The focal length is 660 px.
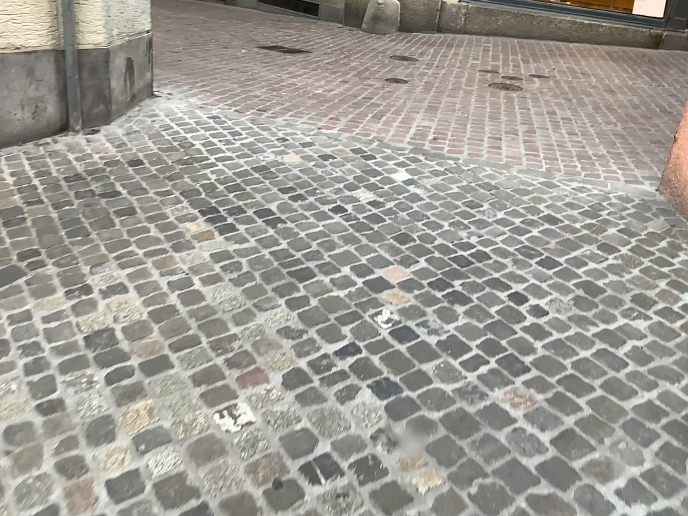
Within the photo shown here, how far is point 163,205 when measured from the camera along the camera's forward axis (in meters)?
3.03

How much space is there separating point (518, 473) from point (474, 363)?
44 cm

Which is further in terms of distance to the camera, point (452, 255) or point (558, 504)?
point (452, 255)

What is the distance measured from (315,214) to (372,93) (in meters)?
2.26

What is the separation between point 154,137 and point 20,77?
0.72 metres

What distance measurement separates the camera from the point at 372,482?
1.72 metres

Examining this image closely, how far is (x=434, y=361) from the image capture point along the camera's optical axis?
6.99 feet

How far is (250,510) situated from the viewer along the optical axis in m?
1.64

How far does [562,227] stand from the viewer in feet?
9.82

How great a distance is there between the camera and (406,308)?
2.38 m

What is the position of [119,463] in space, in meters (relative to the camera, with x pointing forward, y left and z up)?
(1.75, 0.59, -0.54)

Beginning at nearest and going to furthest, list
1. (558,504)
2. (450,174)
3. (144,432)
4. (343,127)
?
(558,504), (144,432), (450,174), (343,127)

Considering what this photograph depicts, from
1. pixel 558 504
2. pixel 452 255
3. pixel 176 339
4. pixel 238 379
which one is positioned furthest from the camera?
pixel 452 255

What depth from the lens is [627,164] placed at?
12.5ft

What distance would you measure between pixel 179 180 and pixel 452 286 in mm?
1518

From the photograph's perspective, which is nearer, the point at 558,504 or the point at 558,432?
the point at 558,504

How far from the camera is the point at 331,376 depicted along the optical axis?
2058 millimetres

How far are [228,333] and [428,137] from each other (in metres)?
2.24

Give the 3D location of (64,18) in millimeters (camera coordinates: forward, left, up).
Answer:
(3454, 1465, 1252)

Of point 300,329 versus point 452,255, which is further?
point 452,255

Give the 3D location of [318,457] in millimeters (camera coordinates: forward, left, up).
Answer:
(1784, 66, -534)

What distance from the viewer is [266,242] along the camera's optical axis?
2746 millimetres

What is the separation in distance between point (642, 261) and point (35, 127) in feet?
10.2
